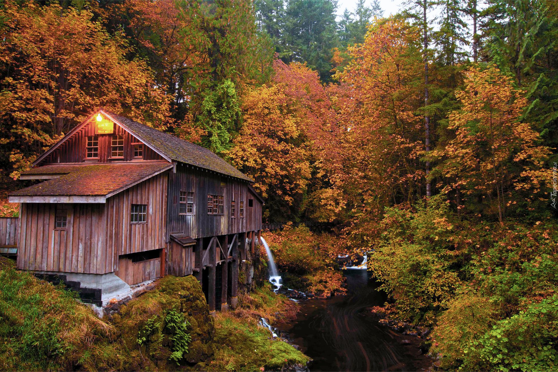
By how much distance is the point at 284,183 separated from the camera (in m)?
27.4

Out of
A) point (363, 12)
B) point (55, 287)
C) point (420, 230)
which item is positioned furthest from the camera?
point (363, 12)

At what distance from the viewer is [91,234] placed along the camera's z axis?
31.0 ft

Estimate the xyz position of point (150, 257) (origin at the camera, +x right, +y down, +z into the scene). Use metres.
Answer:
(-4.97, 2.76, 12.10)

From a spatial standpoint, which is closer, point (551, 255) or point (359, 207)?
point (551, 255)

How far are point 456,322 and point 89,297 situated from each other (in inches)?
467

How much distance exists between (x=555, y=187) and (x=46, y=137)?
2218 centimetres

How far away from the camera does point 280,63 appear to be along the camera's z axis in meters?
33.9

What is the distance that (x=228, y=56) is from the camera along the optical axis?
25516mm

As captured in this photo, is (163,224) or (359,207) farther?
(359,207)

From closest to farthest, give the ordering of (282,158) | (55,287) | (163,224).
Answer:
(55,287)
(163,224)
(282,158)

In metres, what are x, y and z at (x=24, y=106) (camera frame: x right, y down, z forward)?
(-11.53, -3.58, 14.21)

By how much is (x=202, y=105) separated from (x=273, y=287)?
47.3 feet

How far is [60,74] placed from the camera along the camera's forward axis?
17.1 meters

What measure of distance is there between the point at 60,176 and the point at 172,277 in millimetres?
5327

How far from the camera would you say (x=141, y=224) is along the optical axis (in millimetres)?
10852

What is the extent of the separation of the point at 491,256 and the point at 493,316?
9.36ft

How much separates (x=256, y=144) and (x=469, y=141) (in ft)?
47.3

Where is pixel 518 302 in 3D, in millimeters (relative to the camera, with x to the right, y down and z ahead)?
(7908, 3860, 10391)

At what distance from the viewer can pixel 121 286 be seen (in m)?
9.96

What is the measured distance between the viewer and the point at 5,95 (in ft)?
45.0

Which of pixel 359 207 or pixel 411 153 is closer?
pixel 411 153

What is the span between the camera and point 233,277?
58.5 ft
